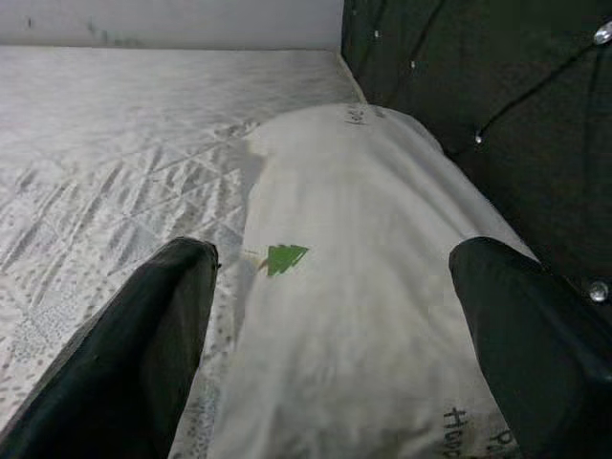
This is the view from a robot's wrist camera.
Point 196,91 is at a depth of one hundred five centimetres.
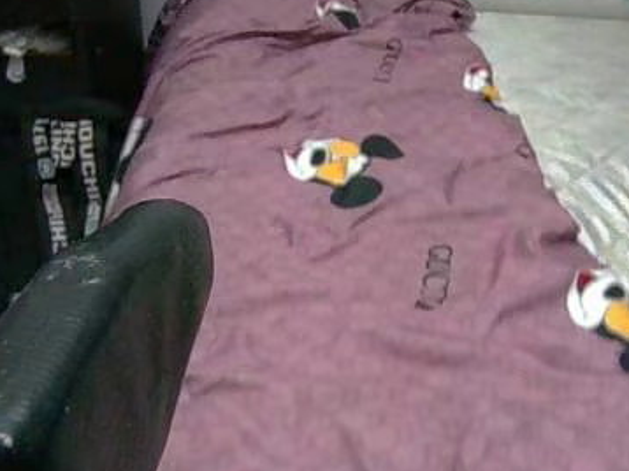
Point 607,176 is at a depth of eighty-one centimetres.
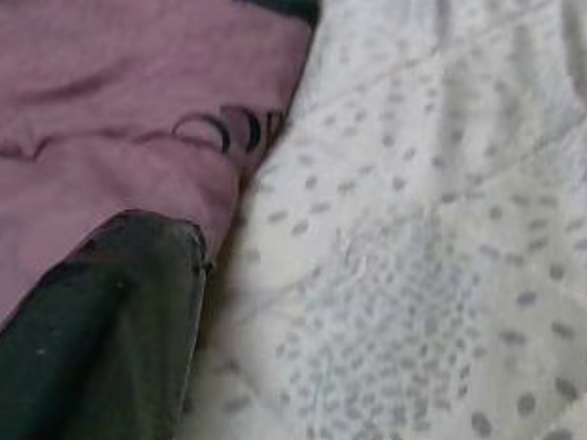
Point 561,163 is at a depth of thirty-one centimetres.
